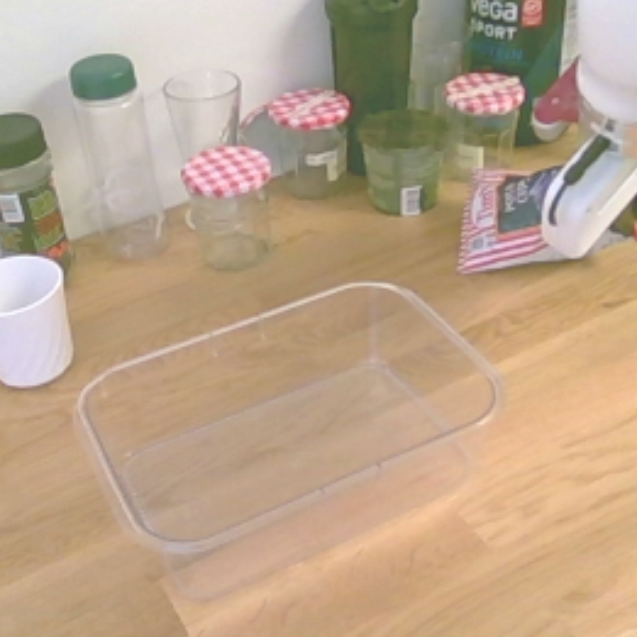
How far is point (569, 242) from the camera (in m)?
0.723
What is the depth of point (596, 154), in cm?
68.7
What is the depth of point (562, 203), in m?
0.699
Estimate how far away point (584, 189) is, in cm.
69.3
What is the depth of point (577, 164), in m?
0.684
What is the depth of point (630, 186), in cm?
74.4
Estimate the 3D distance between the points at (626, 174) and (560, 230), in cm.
6.8
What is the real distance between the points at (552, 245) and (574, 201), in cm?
5.8
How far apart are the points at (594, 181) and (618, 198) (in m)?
0.057
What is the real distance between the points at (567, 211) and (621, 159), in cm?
5.3
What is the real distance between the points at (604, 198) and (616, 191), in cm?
1.2
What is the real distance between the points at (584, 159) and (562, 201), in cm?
3.3
